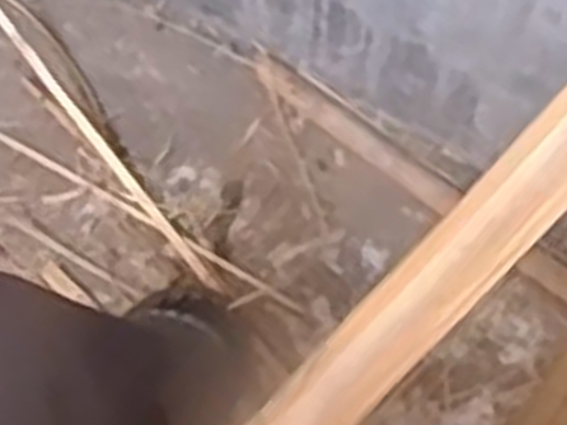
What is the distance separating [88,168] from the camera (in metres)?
1.13

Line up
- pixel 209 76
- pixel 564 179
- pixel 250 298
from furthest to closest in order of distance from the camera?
pixel 209 76 > pixel 250 298 > pixel 564 179

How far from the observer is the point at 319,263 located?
1.09 meters

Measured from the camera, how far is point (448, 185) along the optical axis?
3.674ft

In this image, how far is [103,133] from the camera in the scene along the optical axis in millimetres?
1146

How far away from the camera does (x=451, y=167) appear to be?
44.17 inches

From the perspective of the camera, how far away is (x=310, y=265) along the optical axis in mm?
1086

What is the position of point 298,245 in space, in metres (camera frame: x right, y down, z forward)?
(0.014, 0.030, 1.095)

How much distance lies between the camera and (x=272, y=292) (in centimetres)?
106.3

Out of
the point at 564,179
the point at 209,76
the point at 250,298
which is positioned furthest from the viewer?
the point at 209,76

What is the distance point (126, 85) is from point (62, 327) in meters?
0.67

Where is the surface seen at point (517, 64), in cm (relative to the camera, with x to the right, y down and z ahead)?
(18.9, -12.0, 97.7)

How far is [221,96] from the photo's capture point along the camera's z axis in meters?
1.16

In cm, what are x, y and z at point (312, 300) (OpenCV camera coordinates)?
(2.5, 7.8, 107.0)

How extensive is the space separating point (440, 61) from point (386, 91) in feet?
0.32

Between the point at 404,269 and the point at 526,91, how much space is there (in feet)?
2.48

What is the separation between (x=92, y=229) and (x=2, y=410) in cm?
59.3

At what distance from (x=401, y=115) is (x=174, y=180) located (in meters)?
0.23

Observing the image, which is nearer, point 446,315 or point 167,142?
point 446,315

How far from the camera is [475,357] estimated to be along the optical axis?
1.05m

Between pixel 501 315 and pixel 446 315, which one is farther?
pixel 501 315
